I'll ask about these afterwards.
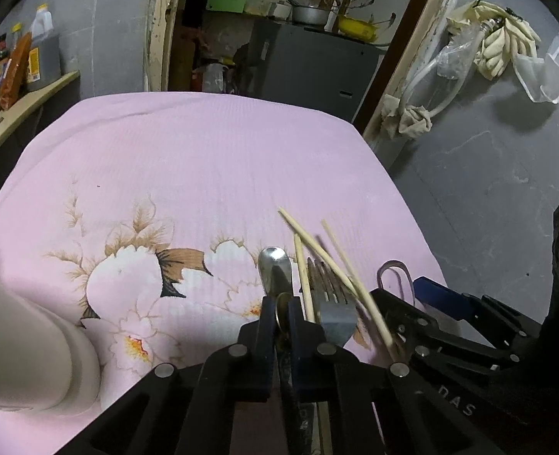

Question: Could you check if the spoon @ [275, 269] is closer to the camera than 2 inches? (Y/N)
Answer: N

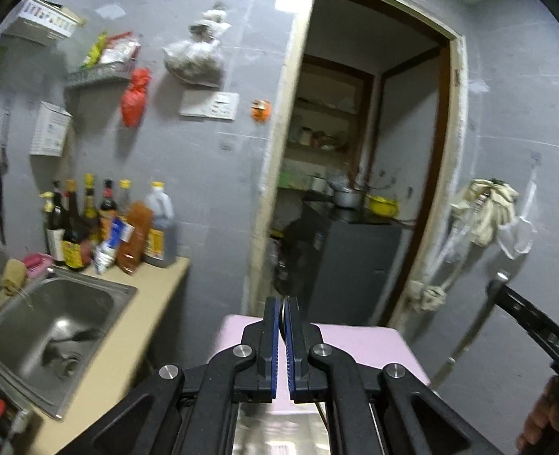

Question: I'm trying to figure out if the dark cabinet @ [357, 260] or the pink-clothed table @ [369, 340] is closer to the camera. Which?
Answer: pink-clothed table

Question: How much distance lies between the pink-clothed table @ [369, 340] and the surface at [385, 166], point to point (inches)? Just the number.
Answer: 55.6

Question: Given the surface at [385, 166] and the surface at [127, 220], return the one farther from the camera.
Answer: surface at [385, 166]

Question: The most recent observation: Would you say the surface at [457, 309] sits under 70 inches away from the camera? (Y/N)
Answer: Y

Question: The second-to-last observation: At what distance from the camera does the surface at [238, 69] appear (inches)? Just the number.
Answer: 49.7

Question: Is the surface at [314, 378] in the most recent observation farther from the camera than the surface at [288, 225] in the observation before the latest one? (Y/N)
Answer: N

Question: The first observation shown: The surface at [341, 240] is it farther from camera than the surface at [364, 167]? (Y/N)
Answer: N

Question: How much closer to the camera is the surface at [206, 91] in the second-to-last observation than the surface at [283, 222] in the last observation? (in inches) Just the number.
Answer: 31.2

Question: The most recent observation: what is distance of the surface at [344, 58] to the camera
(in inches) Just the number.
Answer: 64.8

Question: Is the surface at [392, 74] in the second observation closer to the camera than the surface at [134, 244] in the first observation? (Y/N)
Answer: N

